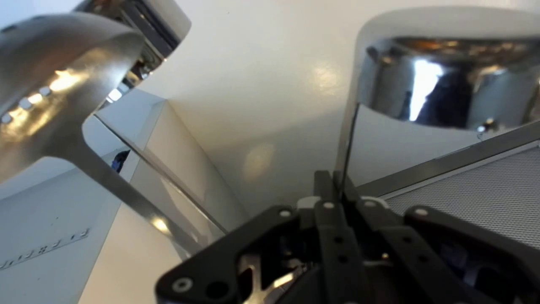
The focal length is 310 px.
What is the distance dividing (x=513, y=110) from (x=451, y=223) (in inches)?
1.74

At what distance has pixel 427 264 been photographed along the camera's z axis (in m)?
0.085

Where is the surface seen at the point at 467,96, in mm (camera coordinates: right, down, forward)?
(56, -16, 89)

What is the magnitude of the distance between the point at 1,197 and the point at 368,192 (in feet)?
1.733

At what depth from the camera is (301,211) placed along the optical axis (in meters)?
0.130

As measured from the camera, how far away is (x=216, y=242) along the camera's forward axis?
0.335 feet

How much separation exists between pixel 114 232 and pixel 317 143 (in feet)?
0.927

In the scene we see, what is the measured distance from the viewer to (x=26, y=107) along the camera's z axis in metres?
0.101

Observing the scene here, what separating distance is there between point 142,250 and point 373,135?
1.058ft

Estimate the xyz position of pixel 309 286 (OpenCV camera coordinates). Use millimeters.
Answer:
(10, 37, 85)

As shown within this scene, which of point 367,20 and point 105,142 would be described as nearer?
point 367,20

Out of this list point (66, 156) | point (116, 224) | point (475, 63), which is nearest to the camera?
point (475, 63)

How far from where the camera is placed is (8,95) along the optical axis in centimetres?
9.5

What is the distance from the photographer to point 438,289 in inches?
2.92

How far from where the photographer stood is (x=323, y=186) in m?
0.148

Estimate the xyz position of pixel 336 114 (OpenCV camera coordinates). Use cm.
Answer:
(8.5, -5.1, 40.6)

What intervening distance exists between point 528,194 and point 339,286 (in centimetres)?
42.6

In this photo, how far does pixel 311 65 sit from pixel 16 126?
0.309m

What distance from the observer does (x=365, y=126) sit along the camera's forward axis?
1.379 feet

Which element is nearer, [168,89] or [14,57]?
[14,57]

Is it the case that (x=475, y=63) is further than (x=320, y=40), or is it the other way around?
(x=320, y=40)

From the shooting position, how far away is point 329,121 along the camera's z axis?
1.352ft

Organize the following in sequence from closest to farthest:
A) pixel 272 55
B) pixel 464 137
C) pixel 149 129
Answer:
pixel 149 129 < pixel 272 55 < pixel 464 137
